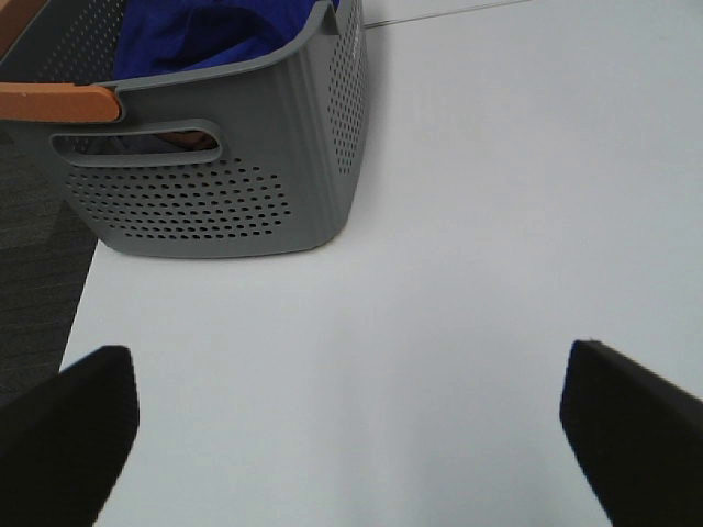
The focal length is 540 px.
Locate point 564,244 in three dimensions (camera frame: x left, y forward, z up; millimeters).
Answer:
(-172, 438, -4)

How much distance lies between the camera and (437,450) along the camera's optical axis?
1.151 ft

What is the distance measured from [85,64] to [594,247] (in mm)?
480

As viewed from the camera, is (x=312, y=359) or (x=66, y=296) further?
(x=66, y=296)

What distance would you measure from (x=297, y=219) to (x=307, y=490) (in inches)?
7.67

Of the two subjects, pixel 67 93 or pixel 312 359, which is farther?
pixel 312 359

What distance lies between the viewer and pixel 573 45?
600 millimetres

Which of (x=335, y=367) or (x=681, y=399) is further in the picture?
(x=335, y=367)

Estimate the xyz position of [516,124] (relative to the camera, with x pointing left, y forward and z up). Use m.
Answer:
(-0.164, 0.533, 0.113)

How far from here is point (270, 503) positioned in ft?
1.134

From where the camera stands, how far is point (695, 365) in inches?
14.25

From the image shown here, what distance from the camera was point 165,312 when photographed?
45.1 centimetres

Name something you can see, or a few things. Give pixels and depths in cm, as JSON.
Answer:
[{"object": "orange strip", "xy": [55, 104], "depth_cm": 33.4}, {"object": "royal-blue towel", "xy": [210, 33], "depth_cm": 52.7}, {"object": "grey perforated basket", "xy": [221, 198], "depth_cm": 40.6}]

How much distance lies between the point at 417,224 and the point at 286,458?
218 mm

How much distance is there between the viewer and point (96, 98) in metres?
0.326

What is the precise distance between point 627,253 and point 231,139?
311mm

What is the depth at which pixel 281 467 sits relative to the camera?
35.9 centimetres

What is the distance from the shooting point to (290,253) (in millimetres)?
471
